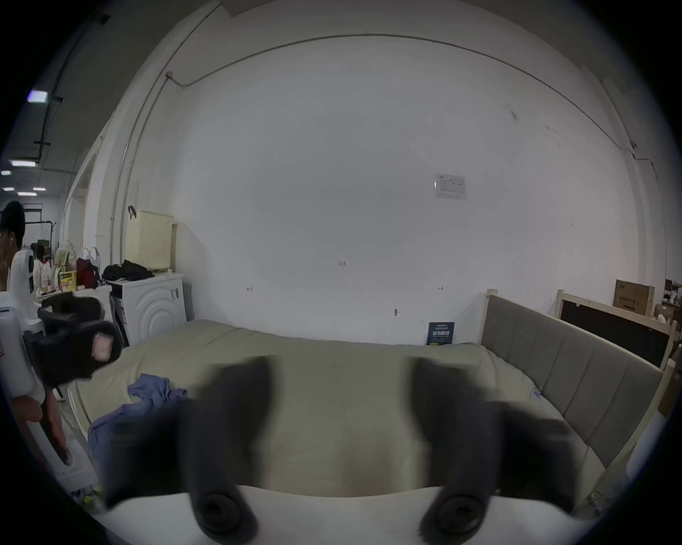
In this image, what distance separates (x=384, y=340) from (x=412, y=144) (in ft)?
4.181

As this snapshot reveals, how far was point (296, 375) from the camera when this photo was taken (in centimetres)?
77.5

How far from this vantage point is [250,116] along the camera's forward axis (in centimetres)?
121.3

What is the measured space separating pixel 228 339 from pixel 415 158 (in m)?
1.595

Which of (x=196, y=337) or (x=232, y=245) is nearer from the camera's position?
(x=196, y=337)

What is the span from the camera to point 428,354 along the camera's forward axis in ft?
3.175

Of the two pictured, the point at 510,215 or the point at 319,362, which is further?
the point at 510,215

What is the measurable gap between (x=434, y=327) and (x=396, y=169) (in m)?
1.015

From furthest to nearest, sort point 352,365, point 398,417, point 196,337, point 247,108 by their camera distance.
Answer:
point 247,108 > point 196,337 > point 352,365 > point 398,417

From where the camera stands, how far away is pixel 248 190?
4.137 feet

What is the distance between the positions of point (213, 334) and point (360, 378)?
0.926 metres

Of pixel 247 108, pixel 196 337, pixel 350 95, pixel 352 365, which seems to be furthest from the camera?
pixel 247 108

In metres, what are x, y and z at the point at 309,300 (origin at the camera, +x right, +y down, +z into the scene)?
(-0.201, 0.173, 1.253)

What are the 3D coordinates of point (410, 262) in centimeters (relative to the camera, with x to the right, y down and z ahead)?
(41.4, -6.4, 115.2)

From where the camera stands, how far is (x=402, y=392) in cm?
66.8

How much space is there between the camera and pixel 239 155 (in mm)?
1252

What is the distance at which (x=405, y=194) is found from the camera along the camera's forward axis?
1122mm

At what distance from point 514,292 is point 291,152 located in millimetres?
1823

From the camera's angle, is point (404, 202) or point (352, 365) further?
point (404, 202)

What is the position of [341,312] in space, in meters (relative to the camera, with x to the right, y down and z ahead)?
(0.005, 0.242, 1.229)

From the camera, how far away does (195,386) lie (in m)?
0.572

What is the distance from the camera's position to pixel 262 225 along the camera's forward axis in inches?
49.79

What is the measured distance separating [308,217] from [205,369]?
101.5cm
